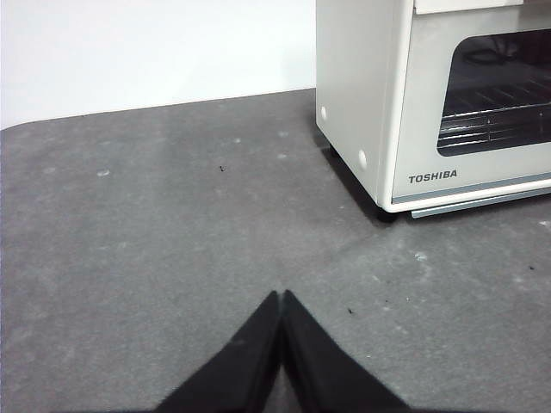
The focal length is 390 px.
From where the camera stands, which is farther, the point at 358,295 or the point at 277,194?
the point at 277,194

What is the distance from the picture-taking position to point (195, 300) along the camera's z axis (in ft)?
0.956

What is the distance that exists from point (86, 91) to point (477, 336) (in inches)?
25.81

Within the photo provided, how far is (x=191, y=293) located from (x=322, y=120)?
0.263 metres

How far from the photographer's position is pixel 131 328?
0.273 meters

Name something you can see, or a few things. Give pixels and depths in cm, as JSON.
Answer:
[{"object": "oven", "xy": [379, 102], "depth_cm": 29.7}]

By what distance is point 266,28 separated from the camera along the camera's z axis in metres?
0.653

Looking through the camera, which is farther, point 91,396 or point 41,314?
point 41,314

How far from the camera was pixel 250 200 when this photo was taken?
0.407 m

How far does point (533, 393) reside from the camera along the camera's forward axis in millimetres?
218

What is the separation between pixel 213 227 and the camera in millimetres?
369

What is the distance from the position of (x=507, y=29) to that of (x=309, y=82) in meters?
0.480

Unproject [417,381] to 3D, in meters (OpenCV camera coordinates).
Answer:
(0.079, 0.102, 0.229)

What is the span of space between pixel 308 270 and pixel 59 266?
8.30 inches

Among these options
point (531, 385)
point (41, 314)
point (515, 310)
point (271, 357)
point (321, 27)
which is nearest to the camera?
point (271, 357)

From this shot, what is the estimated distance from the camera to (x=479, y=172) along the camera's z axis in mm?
327

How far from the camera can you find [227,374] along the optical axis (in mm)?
77

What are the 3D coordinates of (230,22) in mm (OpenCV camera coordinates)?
(-84, -299, 636)
